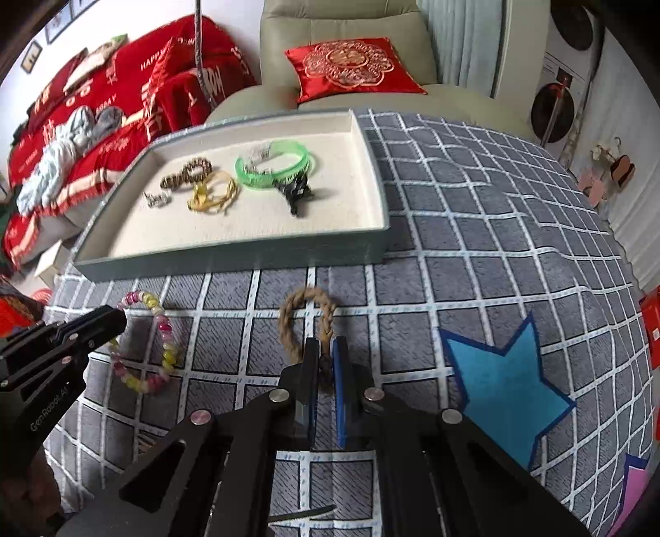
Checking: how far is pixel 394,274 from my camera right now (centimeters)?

about 16.7 centimeters

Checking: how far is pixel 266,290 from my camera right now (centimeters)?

about 16.7 centimeters

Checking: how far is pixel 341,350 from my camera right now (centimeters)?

about 10.3 centimeters

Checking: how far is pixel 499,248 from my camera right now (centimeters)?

about 17.5 centimeters

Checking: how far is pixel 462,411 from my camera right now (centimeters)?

about 11.7 centimeters

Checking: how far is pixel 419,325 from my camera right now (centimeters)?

about 14.7 centimeters

